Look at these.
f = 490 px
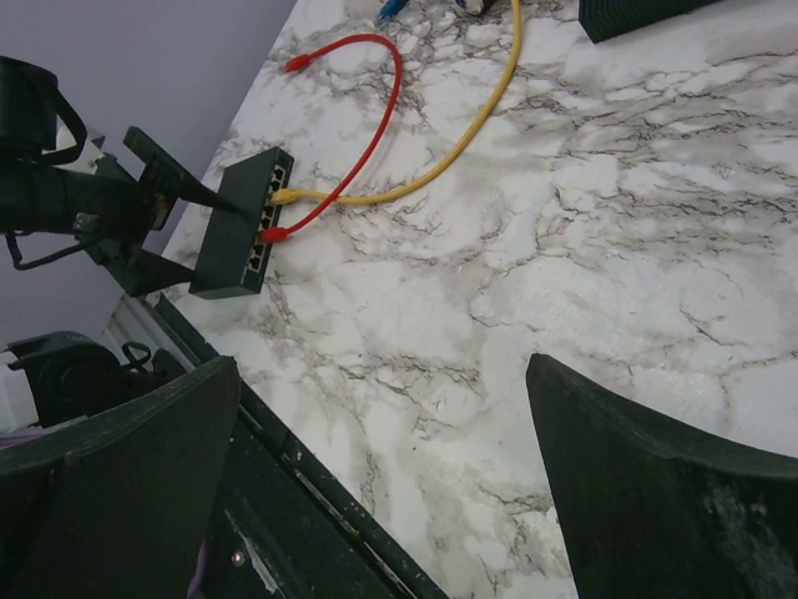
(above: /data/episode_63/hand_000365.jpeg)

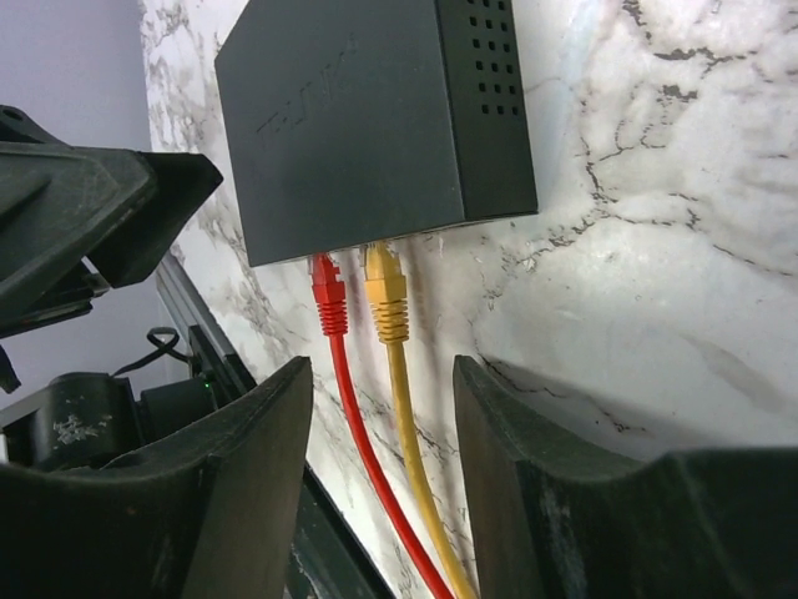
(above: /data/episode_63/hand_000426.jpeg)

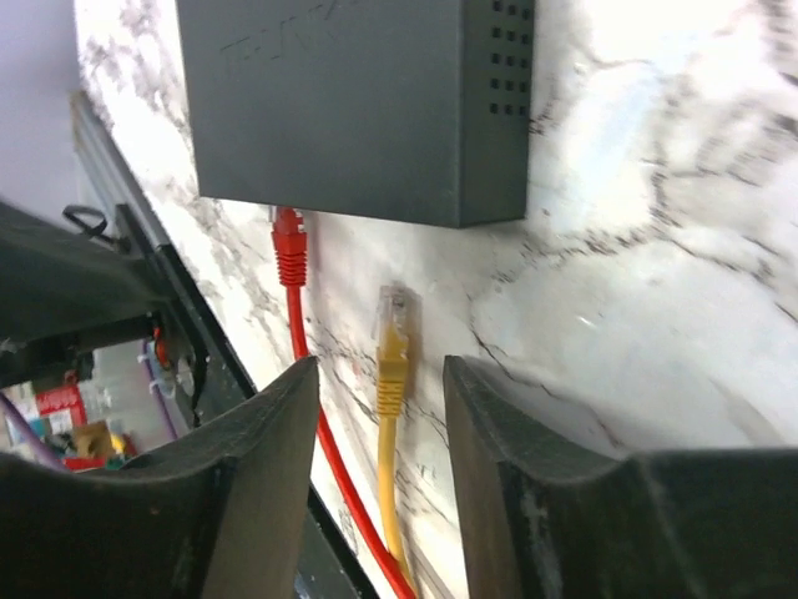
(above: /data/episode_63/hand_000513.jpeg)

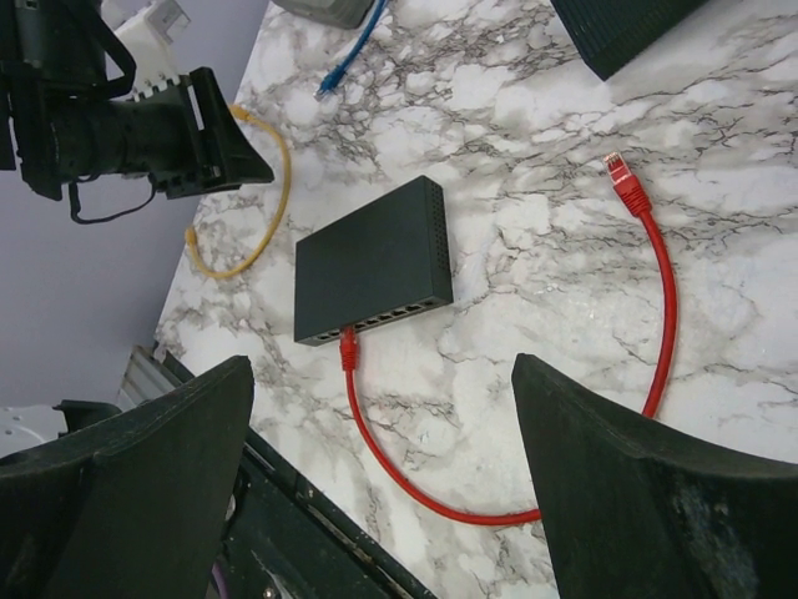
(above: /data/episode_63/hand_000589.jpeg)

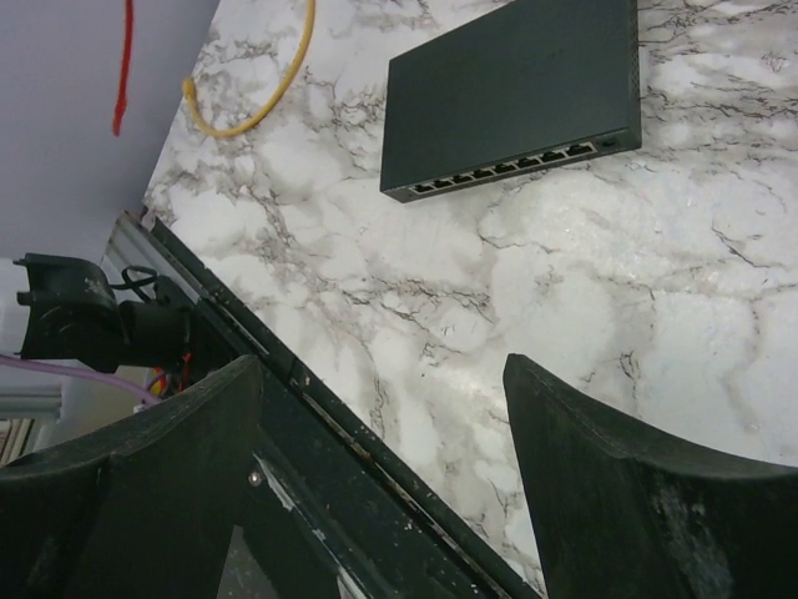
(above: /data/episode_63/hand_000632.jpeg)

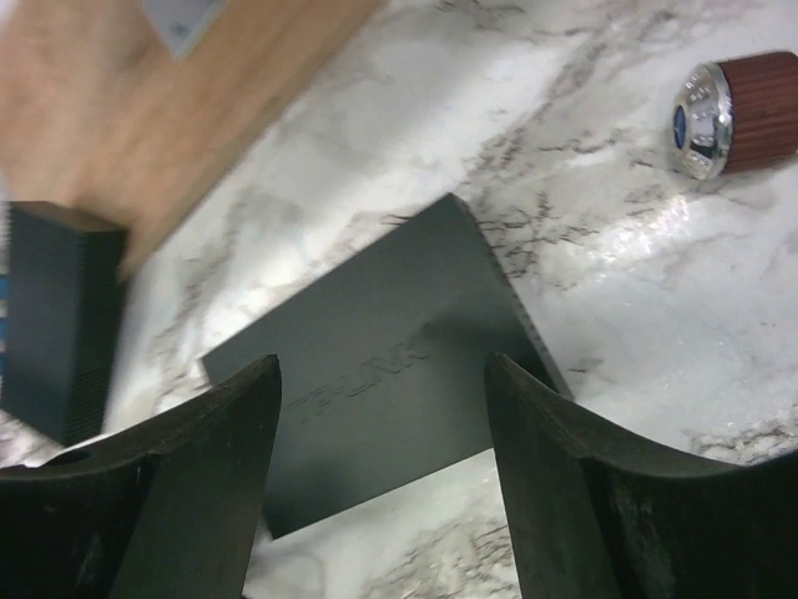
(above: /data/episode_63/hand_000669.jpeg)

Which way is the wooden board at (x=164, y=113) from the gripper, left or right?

left

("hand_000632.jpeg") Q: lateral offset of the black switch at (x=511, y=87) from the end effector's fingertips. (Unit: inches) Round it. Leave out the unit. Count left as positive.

-3

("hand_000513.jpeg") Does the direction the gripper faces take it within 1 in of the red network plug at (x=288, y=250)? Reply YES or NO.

NO.

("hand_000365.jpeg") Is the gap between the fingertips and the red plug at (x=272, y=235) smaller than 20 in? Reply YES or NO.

YES.

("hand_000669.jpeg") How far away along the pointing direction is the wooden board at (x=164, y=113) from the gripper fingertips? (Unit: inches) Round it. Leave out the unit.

7

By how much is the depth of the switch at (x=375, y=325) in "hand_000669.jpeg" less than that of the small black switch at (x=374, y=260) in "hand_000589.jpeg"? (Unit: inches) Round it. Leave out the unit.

7

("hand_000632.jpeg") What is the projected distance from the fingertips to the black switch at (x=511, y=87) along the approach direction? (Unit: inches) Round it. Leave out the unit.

7

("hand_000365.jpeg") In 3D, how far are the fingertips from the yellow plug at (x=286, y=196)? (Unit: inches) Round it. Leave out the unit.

15

